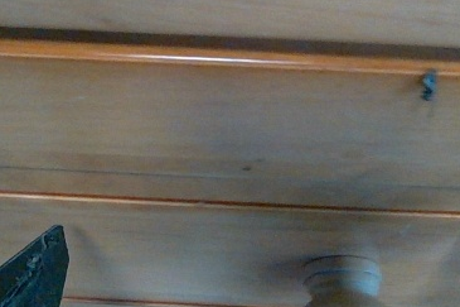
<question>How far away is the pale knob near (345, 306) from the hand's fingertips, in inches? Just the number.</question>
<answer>1.0</answer>
